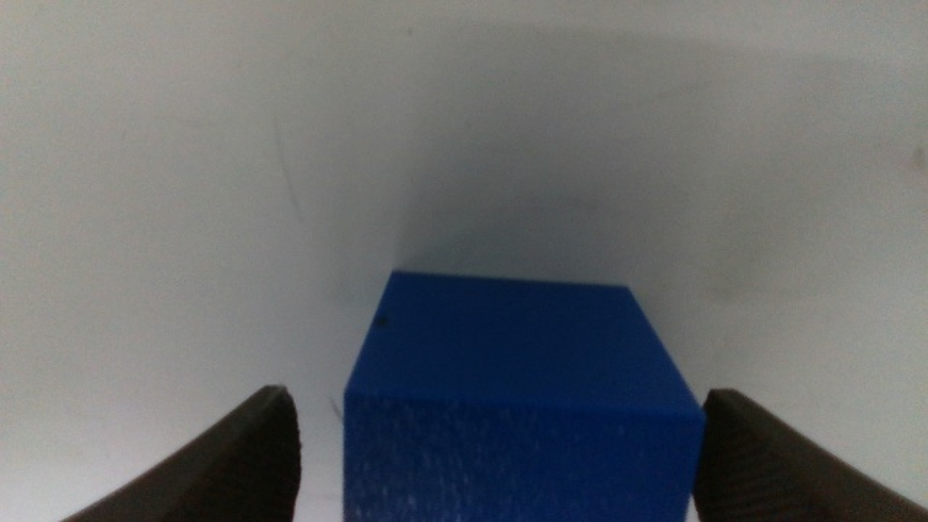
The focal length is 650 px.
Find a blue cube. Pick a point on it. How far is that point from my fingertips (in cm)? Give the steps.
Where the fingertips would meet: at (500, 434), depth ≈ 11.9 cm
Blue cube: at (521, 383), depth ≈ 10.2 cm
Ahead = object depth − fingertip depth = 10.2 − 11.9 = -1.7 cm
Right of the fingertips ≈ 0.2 cm
Down from the fingertips ≈ -1.2 cm
Straight-line distance = √(ahead² + right² + down²) = √((-1.7)² + 0.2² + (-1.2)²) = 2.1 cm
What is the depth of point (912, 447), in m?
0.15
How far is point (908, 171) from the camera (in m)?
0.14
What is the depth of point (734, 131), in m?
0.13
